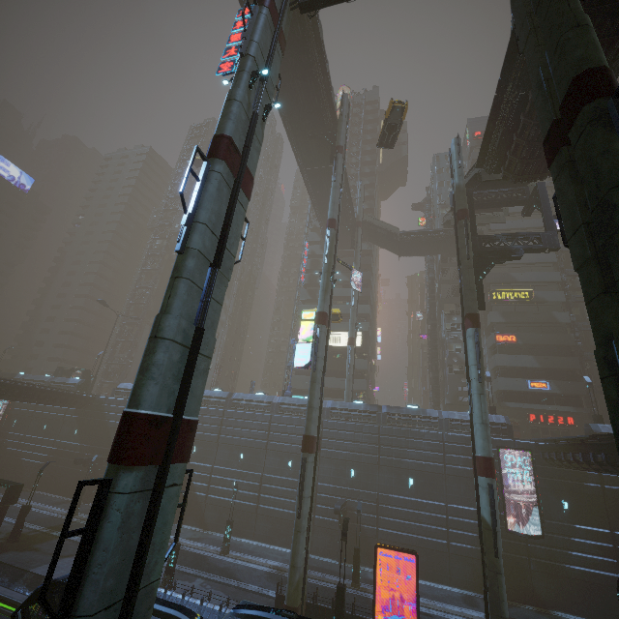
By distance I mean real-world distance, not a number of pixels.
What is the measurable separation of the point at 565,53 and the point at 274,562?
114ft

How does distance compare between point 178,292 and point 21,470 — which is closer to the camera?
point 178,292

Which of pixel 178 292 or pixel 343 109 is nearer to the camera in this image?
pixel 178 292

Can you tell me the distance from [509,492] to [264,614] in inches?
1054

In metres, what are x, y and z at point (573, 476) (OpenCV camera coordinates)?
(22.34, 14.14, 26.23)

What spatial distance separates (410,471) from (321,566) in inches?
443

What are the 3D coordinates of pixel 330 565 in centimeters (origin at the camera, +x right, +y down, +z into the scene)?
(181, 2232, 2700)

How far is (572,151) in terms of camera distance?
828 cm

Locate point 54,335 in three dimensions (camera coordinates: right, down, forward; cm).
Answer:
(-5692, 572, 6912)

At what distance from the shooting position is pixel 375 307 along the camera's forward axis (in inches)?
2424

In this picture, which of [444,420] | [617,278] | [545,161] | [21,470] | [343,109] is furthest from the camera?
[21,470]

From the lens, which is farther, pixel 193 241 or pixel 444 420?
pixel 444 420

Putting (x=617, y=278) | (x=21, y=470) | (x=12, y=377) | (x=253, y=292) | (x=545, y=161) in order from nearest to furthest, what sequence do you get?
(x=617, y=278)
(x=545, y=161)
(x=21, y=470)
(x=12, y=377)
(x=253, y=292)

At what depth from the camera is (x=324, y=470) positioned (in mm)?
31531

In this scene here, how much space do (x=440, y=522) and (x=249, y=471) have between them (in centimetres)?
1908

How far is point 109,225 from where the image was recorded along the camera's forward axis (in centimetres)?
7950

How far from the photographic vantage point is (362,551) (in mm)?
28109

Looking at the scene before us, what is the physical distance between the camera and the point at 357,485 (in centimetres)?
3028

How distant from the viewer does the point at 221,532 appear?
1249 inches

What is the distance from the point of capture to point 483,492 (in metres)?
17.4

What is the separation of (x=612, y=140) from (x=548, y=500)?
1219 inches

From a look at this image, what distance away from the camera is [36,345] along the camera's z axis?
69438 mm

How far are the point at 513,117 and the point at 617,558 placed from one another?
33.3 metres
